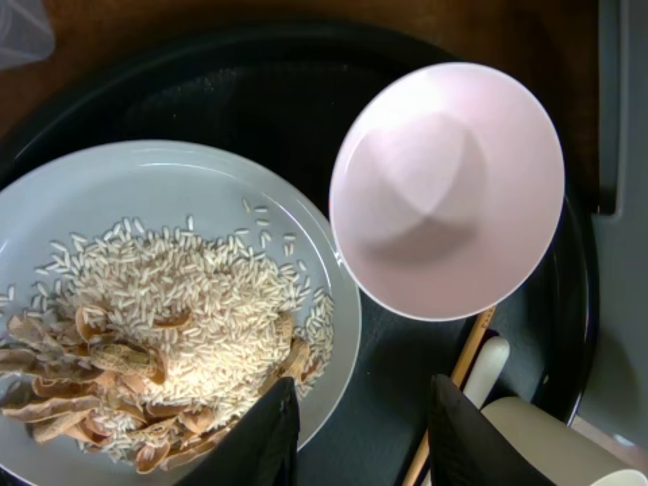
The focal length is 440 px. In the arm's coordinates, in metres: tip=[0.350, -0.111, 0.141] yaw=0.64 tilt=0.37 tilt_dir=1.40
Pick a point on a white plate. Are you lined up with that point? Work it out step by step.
White plate: pixel (154, 181)
Spot straight below the gripper: (291, 253)
Gap right in the image: about -0.063 m
Gap up in the image: about 0.038 m
Image right, in the arm's axes = (cos(yaw), sin(yaw)) = (cos(0.64), sin(0.64)) = (0.802, 0.597)
Image up, in the arm's axes = (-sin(yaw), cos(yaw)) = (-0.597, 0.802)
Move = gap right * image right + gap up * image up = -0.063 * (0.802, 0.597) + 0.038 * (-0.597, 0.802) = (-0.073, -0.007) m
Target = tip + move = (0.350, -0.111) + (-0.073, -0.007) = (0.277, -0.118) m
Distance to move = sqrt((-0.073)^2 + (-0.007)^2) = 0.073 m
Lined up (within 0.02 m)? 0.073 >= 0.02, so no
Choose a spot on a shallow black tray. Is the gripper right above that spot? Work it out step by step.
Shallow black tray: pixel (255, 89)
Spot straight below the gripper: (291, 253)
Gap right in the image: about -0.015 m
Gap up in the image: about 0.081 m
Image right, in the arm's axes = (cos(yaw), sin(yaw)) = (cos(0.64), sin(0.64)) = (0.802, 0.597)
Image up, in the arm's axes = (-sin(yaw), cos(yaw)) = (-0.597, 0.802)
Move = gap right * image right + gap up * image up = -0.015 * (0.802, 0.597) + 0.081 * (-0.597, 0.802) = (-0.060, 0.056) m
Target = tip + move = (0.350, -0.111) + (-0.060, 0.056) = (0.290, -0.055) m
Distance to move = sqrt((-0.060)^2 + 0.056^2) = 0.082 m
Lined up (within 0.02 m)? 0.082 >= 0.02, so no
